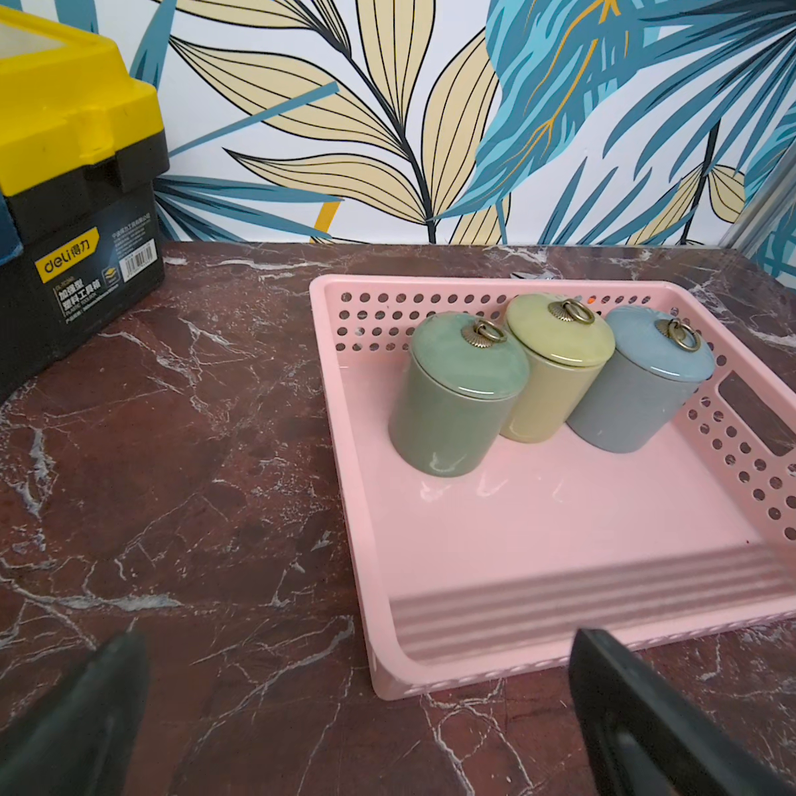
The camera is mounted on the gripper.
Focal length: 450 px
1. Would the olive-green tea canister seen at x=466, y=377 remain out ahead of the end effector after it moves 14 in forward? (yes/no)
No
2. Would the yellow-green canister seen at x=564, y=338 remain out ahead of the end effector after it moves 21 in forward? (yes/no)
No
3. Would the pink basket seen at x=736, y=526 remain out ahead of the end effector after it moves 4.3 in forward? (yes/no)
Yes
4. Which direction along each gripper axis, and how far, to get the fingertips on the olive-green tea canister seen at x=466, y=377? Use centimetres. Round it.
7 cm to the right; 3 cm down; 19 cm forward
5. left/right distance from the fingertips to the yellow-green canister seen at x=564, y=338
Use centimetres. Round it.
14 cm to the right
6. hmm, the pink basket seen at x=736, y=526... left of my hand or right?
Right
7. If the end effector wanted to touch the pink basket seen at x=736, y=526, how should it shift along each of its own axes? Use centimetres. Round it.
29 cm to the right; 15 cm down; 20 cm forward
